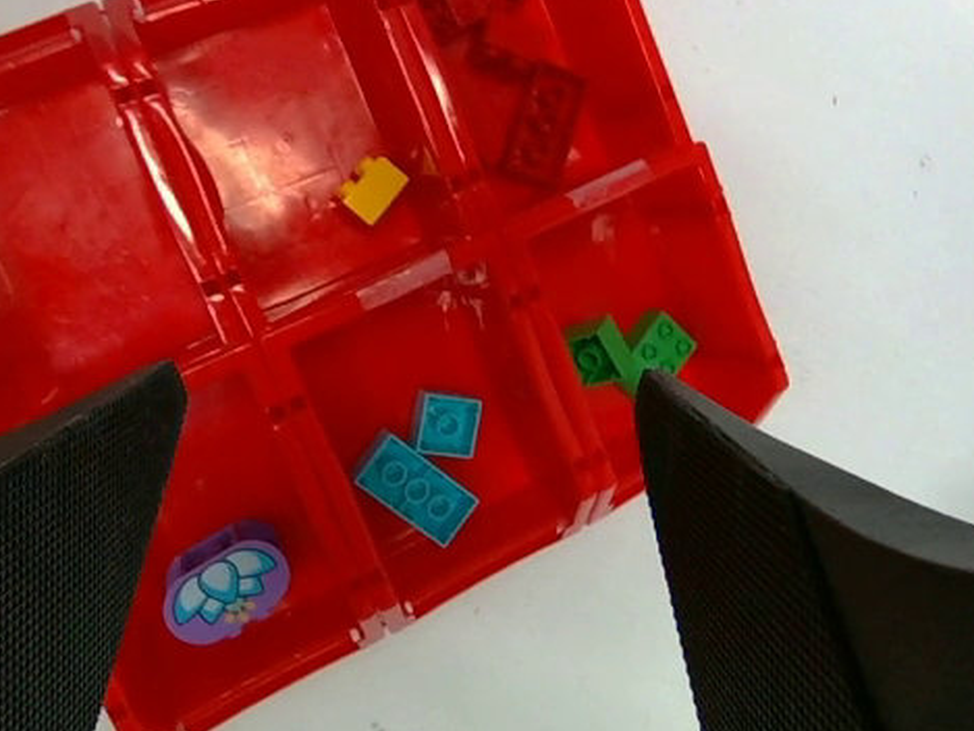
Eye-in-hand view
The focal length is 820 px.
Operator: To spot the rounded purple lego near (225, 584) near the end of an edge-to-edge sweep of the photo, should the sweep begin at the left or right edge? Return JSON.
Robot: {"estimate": "right"}
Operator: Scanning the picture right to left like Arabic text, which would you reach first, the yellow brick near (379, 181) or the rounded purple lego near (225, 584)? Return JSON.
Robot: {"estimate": "the yellow brick"}
